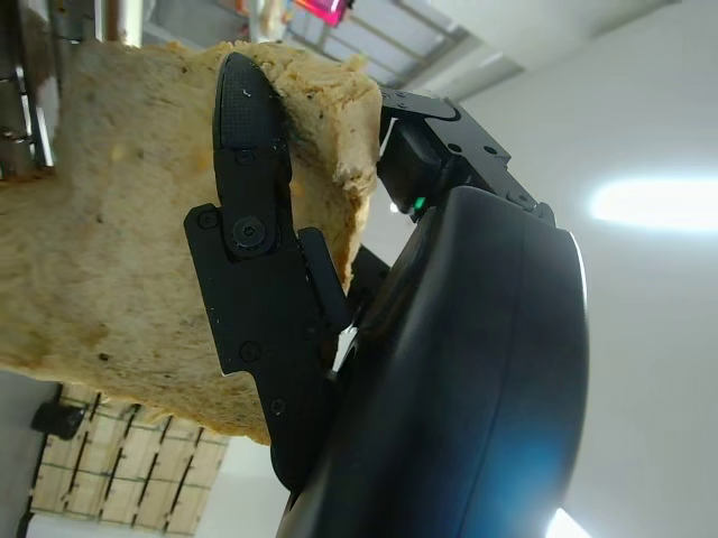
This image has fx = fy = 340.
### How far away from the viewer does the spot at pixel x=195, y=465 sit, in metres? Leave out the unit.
3.10

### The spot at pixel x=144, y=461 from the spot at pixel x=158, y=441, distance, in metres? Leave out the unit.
0.26

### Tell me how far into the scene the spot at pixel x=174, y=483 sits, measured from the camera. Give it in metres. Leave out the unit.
3.13

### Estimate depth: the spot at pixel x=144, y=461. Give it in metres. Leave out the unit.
3.02

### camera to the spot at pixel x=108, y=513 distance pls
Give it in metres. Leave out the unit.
3.13

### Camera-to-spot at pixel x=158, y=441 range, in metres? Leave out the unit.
2.99

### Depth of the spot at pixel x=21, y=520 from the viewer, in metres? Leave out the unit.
2.86

